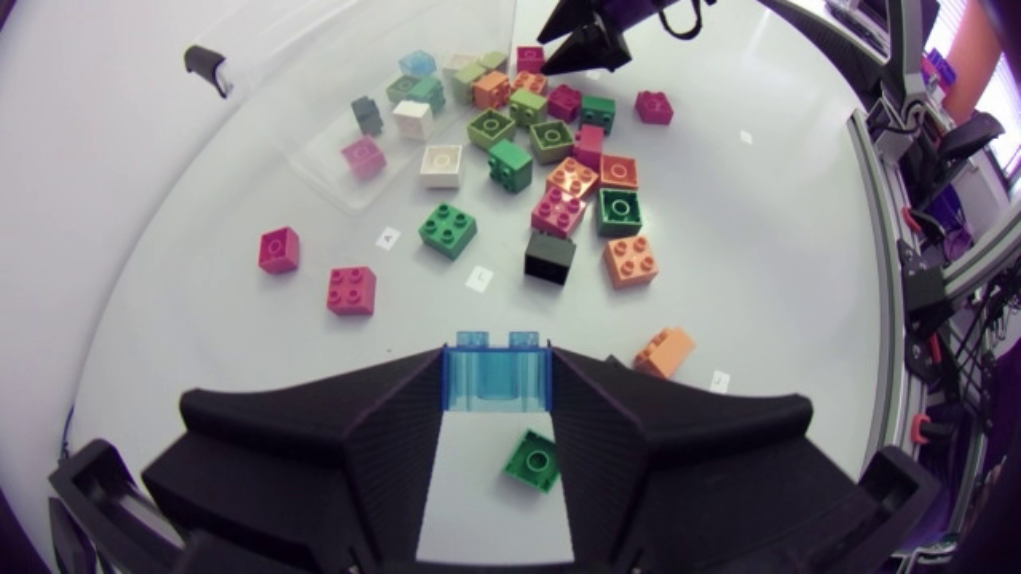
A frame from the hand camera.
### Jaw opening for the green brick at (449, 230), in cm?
around 3.5 centimetres

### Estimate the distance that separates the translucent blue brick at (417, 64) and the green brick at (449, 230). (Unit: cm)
around 13.0 centimetres

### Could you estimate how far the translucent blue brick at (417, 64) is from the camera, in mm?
around 240 millimetres

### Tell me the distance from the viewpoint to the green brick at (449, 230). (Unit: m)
around 0.262 metres

